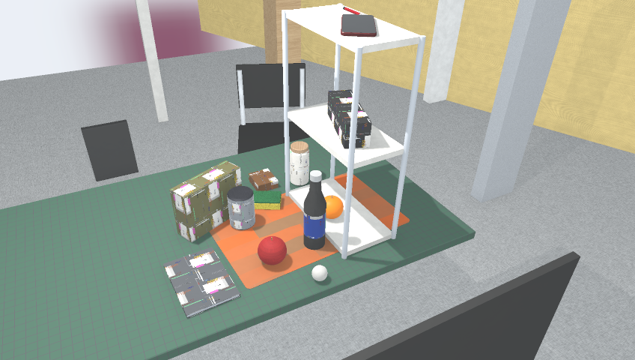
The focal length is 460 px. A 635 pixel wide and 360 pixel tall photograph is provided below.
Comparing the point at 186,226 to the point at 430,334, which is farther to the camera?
the point at 186,226

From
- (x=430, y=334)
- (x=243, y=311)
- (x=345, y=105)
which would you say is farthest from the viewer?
(x=345, y=105)

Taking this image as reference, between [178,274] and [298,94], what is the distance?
191.0 centimetres

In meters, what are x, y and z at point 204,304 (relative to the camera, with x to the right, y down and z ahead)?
(-0.266, 0.294, 1.081)

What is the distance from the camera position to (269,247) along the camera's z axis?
1170mm

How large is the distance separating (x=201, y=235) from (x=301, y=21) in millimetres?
640

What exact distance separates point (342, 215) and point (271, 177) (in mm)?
290

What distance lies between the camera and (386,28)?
1.045m

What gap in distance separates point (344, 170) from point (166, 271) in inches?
27.68

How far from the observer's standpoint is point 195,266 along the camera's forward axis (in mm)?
1186

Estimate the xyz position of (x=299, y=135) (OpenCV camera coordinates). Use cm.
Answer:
(-10.9, -27.7, 284.3)

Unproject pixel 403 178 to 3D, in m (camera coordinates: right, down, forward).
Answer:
(0.223, -0.003, 1.194)

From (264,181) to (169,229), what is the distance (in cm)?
33.3

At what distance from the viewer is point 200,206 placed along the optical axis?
1.250m

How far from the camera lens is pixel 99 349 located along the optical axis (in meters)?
0.985

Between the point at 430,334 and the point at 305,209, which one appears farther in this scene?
the point at 305,209

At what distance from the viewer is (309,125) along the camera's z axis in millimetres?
1242

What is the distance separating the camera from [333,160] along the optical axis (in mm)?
1495

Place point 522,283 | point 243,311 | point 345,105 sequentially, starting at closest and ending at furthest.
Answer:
point 522,283 < point 243,311 < point 345,105

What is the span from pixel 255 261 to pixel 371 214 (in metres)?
0.379

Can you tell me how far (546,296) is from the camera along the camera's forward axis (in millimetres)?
1088

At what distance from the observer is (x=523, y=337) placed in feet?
3.771
